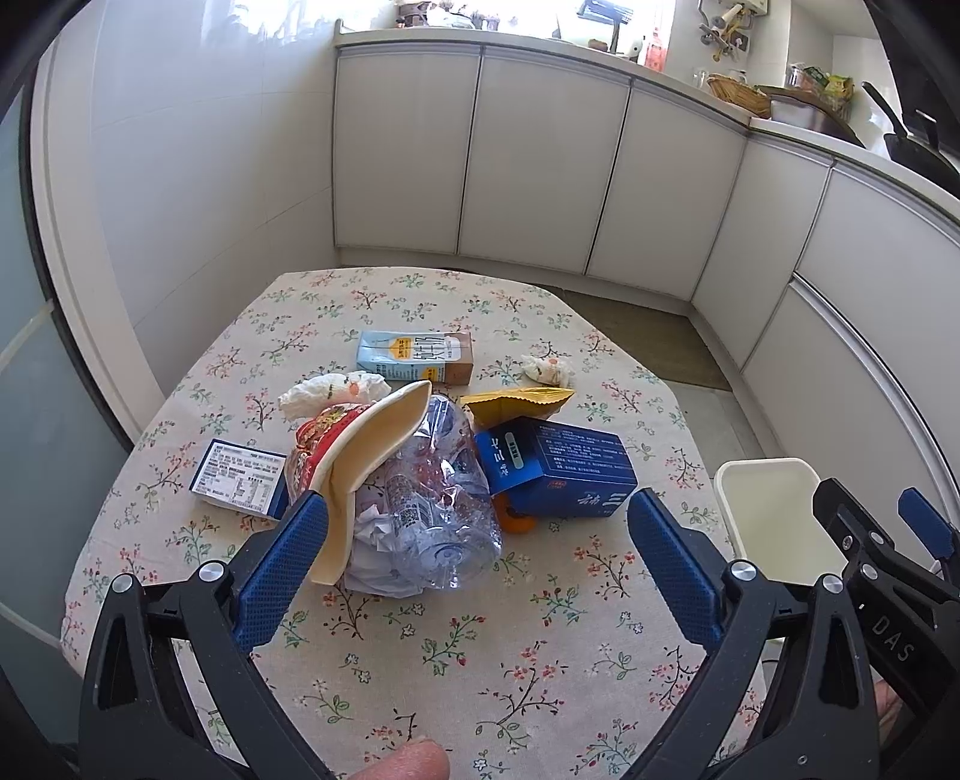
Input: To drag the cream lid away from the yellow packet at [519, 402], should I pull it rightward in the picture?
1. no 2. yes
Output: 1.
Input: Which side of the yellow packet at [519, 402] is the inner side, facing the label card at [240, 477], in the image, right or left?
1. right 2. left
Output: 2.
